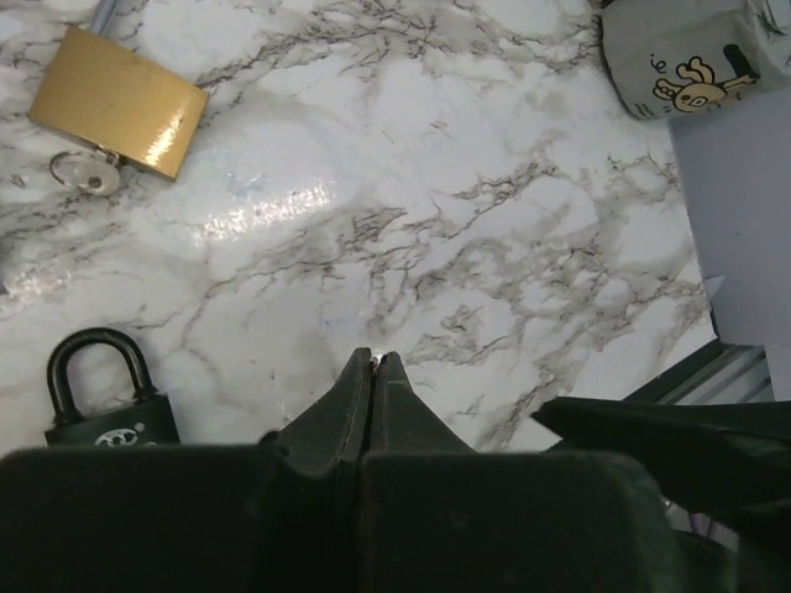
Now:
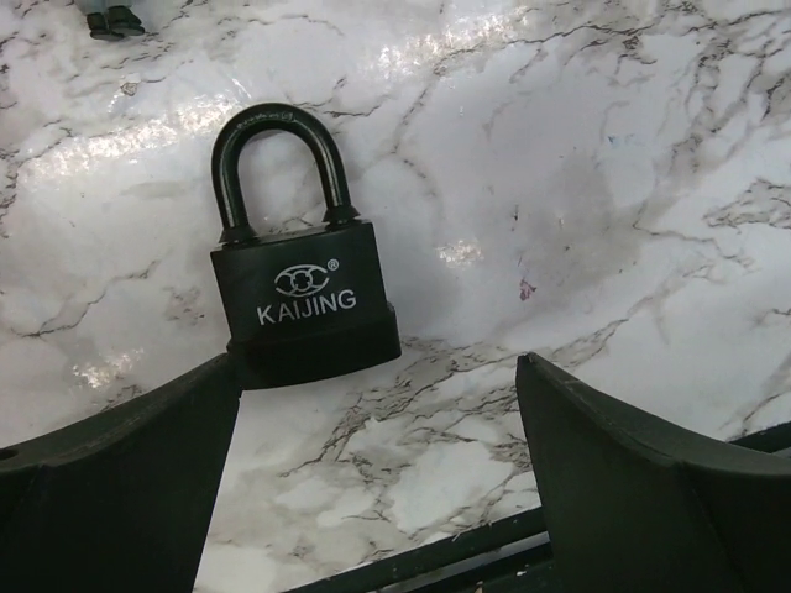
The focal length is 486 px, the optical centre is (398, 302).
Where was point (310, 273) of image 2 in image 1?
[123, 435]
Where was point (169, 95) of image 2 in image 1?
[14, 327]
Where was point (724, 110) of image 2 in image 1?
[392, 299]
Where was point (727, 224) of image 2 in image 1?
[412, 363]
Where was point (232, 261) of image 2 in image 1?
[62, 435]
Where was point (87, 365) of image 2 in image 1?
out of view
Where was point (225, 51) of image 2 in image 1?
[58, 297]
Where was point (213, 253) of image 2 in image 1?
[46, 432]
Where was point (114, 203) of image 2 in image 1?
out of view
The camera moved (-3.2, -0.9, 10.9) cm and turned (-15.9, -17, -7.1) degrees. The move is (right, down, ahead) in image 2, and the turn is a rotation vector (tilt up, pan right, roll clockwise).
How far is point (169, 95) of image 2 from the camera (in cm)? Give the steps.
Match in image 1: (14, 327)
Lens distortion: small
Corrected for the turn = (14, 327) rotated by (15.9, 17, 7.1) degrees = (208, 163)
Disparity in y = 163 − 95 = 68 px
Pixels from centre = 163 − 302 = -139 px
Depth = (focal length × move down − pixels from centre × move ahead) ÷ disparity = (486 × (-0.9) − (-139) × 10.9) ÷ 68 = (-437.4 − (-1515.1)) ÷ 68 = 1077.7 ÷ 68 = 15.8 cm
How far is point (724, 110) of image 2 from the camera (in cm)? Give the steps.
Match in image 1: (392, 299)
Lens distortion: small
Corrected for the turn = (392, 299) rotated by (15.9, 17, 7.1) degrees = (553, 165)
Disparity in x = 553 − 724 = -171 px
Pixels from centre = 553 − 398 = 155 px
Depth = (focal length × move right − pixels from centre × move ahead) ÷ disparity = (486 × (-3.2) − 155 × 10.9) ÷ (-171) = (-1555.2 − 1689.5) ÷ (-171) = -3244.7 ÷ (-171) = 19.0 cm
